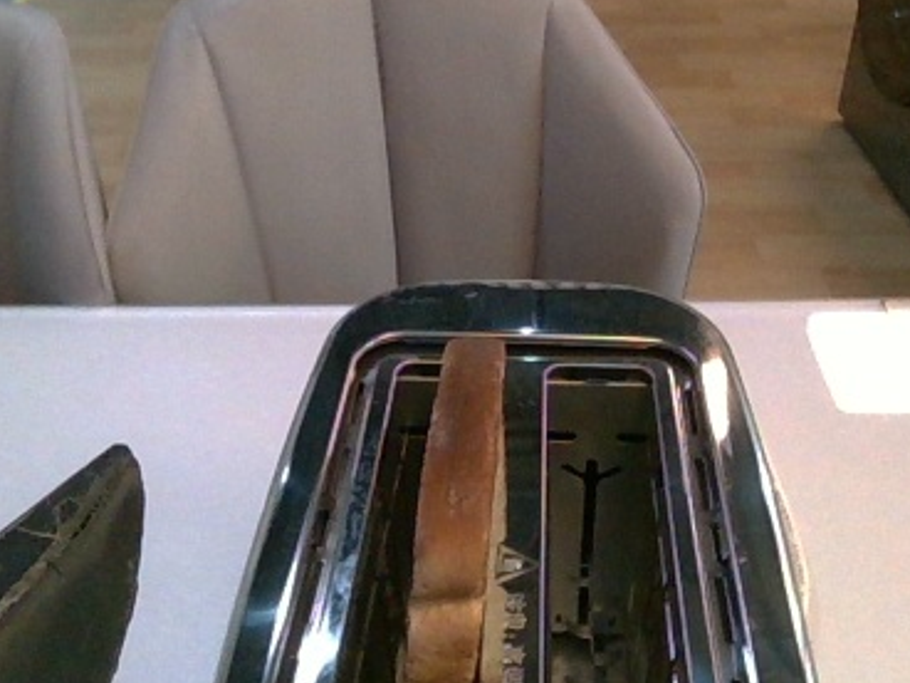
Say whether the silver toaster @ (735,654) is left of the gripper.
No.
how far is the bread @ (461,525) off the gripper centerline, left or right? Roughly is fine.
0.01 m to the left.
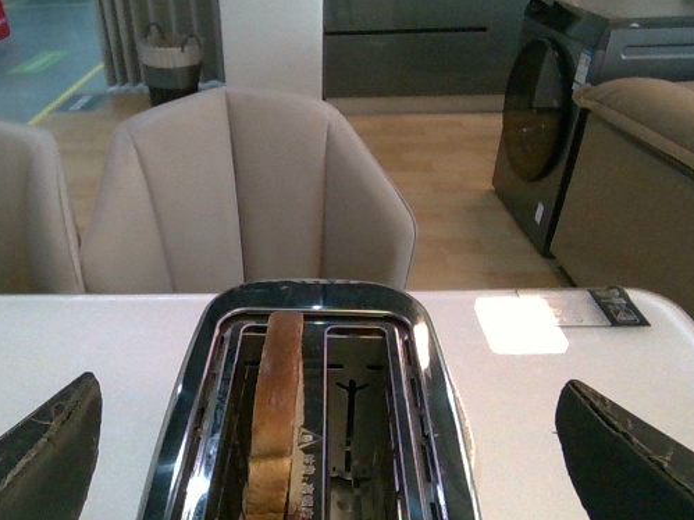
Say whether the chrome-topped toaster is left of the gripper.
No.
how far is the bread slice off the gripper centerline, left or right? Roughly is fine.
0.01 m to the left.
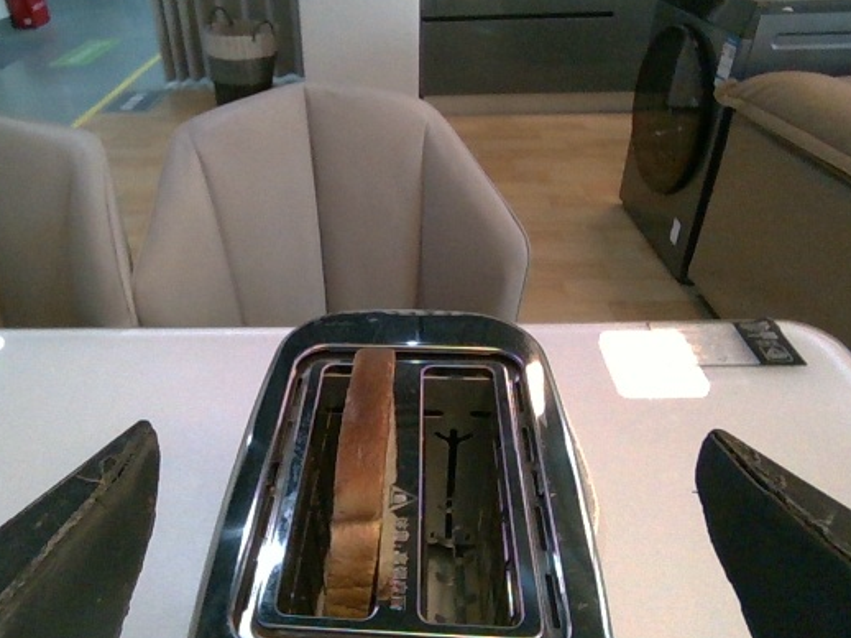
Say whether the bread @ (362,476) is left of the gripper.
Yes.
